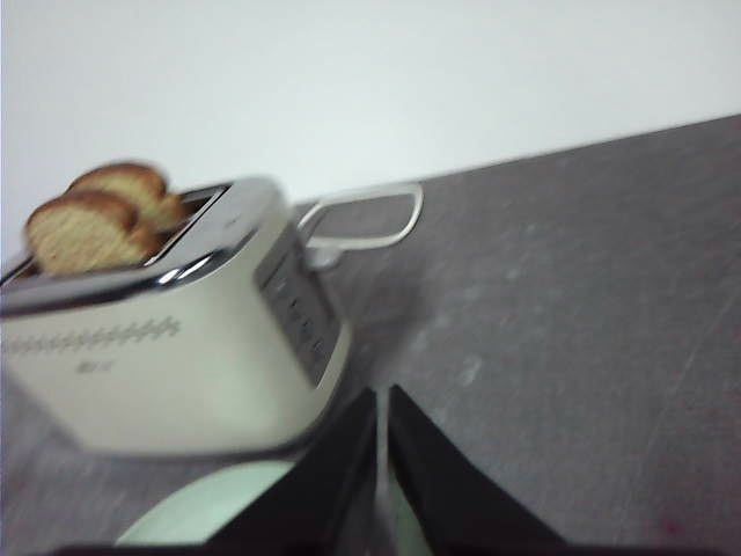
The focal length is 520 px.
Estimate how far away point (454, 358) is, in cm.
44.0
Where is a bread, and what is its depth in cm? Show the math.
Pixel: (83, 231)
Edges: (85, 192), (97, 267)
Span in pixels = sqrt((97 - 85)^2 + (267 - 192)^2) = 76 px
Real span ≈ 5.2 cm
Distance from the camera = focal length * real span / span in pixels = 520 * 5.2 / 76 = 35.6 cm
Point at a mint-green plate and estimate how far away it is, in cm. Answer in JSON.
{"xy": [191, 514], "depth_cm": 36.8}
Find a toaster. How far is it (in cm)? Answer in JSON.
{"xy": [206, 348], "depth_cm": 33.8}
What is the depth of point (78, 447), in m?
0.499
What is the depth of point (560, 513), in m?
0.305
